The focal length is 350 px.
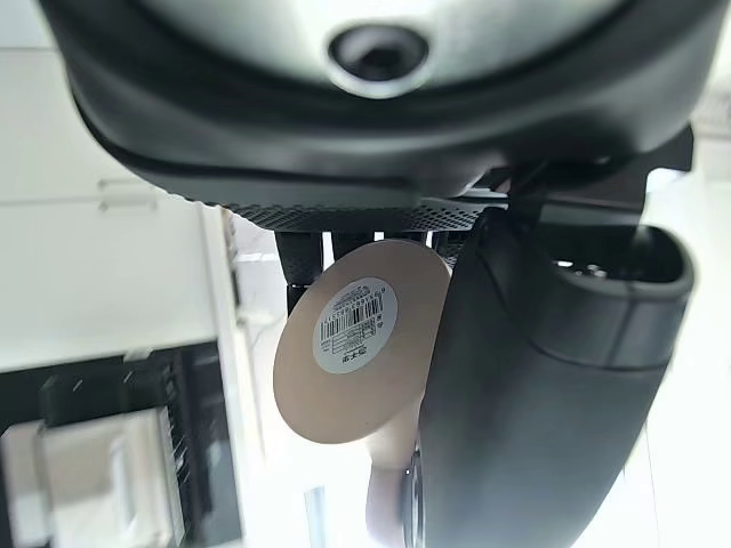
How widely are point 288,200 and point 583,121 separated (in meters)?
0.048

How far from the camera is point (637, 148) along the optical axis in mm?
52

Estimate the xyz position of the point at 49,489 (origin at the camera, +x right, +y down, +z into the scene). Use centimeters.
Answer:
(-72.9, 44.5, 74.7)

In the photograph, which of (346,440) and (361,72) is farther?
(346,440)

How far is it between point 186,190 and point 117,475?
39.61 inches

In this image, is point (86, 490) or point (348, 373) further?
point (86, 490)

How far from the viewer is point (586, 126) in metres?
0.048

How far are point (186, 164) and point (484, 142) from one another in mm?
47

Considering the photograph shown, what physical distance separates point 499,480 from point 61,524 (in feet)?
3.638

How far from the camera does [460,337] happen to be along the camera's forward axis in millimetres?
68

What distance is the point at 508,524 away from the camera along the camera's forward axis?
0.228 ft

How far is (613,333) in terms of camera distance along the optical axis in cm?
5.1

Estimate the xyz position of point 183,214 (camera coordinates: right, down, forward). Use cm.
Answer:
(-57.2, -21.2, 100.3)

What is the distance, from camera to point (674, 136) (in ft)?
0.172

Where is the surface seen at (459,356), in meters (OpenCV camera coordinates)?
(0.016, 0.014, 0.069)

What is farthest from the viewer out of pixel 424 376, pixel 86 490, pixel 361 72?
pixel 86 490

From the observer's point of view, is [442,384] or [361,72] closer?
[361,72]

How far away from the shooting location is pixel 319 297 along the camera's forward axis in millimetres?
131

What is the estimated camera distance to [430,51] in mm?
43

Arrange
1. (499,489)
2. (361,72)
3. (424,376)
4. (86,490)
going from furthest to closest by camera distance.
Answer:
(86,490)
(424,376)
(499,489)
(361,72)

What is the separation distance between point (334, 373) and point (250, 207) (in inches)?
2.24

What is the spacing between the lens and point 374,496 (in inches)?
3.87
